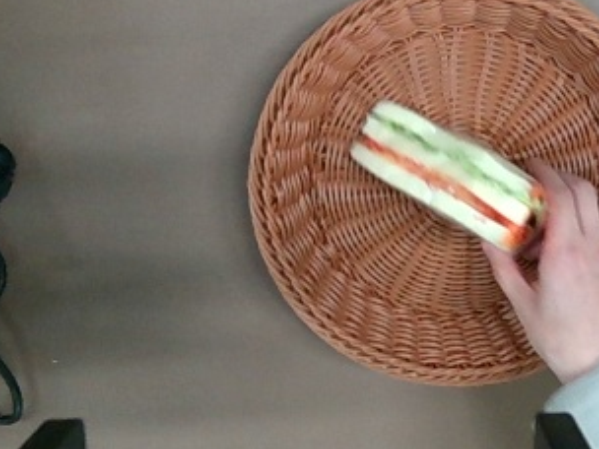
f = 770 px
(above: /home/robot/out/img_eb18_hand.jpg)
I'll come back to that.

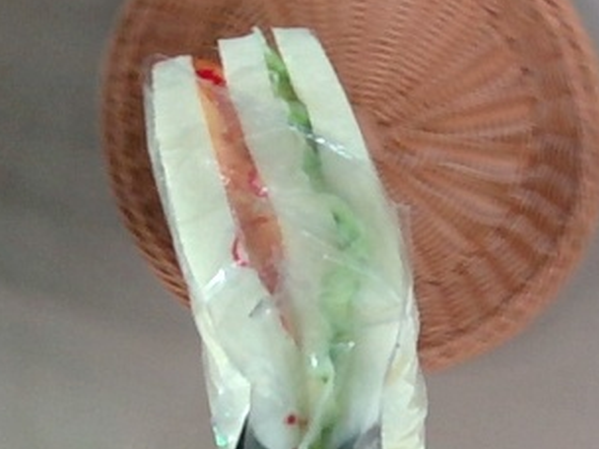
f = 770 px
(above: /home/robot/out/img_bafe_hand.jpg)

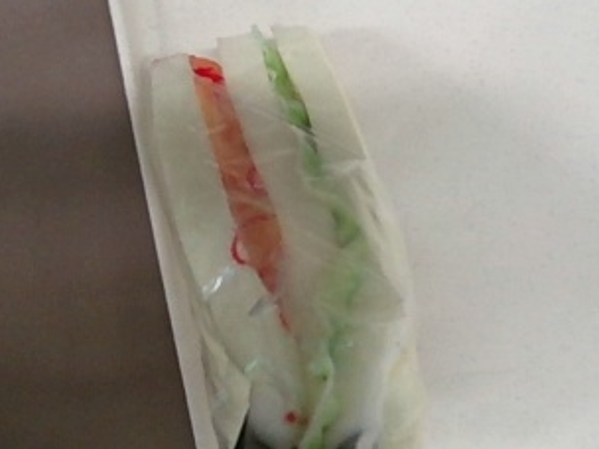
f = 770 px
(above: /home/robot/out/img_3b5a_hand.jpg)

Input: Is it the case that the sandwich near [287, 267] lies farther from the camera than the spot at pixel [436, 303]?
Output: No
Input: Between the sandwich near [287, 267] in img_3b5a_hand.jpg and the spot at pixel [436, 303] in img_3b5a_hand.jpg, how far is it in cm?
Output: Straight line: 13.6cm.
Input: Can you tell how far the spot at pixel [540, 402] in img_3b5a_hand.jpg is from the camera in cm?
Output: 27.7cm or so.
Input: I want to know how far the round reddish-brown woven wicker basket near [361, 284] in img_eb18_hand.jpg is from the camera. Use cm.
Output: About 58.8cm from the camera.
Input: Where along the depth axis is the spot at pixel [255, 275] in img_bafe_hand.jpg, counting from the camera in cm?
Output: Around 14.4cm.
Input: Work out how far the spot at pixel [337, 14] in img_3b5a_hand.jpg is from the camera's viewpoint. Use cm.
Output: Close to 23.8cm.
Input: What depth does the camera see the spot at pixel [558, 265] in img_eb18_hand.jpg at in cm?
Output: It's 46.1cm away.
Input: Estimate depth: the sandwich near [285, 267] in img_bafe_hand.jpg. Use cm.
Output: The sandwich near [285, 267] in img_bafe_hand.jpg sits about 14.4cm away.
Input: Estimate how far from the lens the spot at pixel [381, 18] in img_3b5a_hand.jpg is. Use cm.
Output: About 23.7cm.
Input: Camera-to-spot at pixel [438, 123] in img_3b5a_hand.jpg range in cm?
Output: Looks like 24.6cm.
